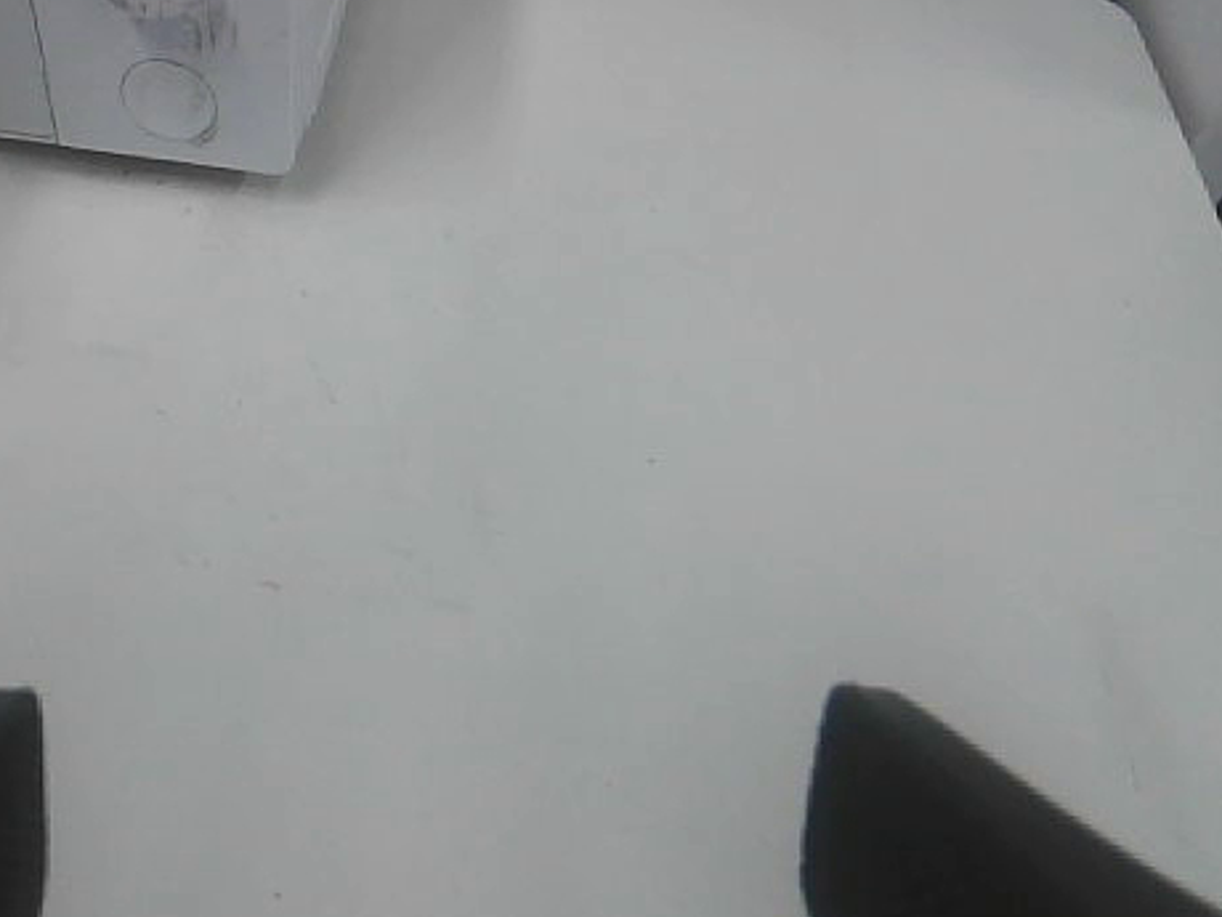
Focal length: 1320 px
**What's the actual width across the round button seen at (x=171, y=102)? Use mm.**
35 mm.

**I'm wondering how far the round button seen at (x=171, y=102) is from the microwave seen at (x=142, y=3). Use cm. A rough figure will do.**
5 cm.

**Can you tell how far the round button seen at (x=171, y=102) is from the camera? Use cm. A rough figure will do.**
50 cm.

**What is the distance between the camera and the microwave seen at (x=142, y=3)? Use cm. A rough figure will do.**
45 cm.

